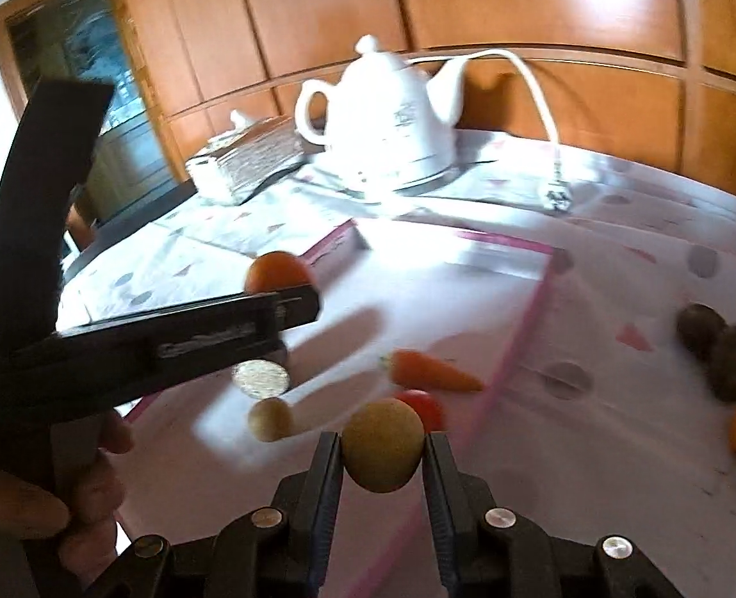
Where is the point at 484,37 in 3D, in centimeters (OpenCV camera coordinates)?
(14.4, -34.1, 41.1)

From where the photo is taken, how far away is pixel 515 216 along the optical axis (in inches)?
13.07

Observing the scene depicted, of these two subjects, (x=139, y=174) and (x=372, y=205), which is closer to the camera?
(x=372, y=205)

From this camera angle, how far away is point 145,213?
76.1 cm

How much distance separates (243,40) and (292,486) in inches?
35.89

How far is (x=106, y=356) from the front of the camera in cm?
7.8

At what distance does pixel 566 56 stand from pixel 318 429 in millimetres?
468

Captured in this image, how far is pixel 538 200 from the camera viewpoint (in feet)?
1.233

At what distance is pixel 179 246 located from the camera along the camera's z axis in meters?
0.524

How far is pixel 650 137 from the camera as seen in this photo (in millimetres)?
341

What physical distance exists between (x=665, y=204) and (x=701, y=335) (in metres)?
0.216

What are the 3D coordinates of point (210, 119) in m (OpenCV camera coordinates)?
(-0.456, -0.530, 0.999)

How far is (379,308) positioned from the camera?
28.8 centimetres

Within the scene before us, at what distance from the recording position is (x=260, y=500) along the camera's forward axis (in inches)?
7.20

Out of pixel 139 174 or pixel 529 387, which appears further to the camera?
pixel 139 174

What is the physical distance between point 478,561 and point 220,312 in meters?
0.090

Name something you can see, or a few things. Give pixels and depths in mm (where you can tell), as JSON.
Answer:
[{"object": "carrot", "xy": [432, 374], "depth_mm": 211}, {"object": "small yellowish fruit", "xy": [272, 419], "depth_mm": 200}, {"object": "red tomato", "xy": [426, 408]}, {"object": "yellow-brown round fruit", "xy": [384, 445], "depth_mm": 108}]

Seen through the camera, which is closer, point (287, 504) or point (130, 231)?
point (287, 504)
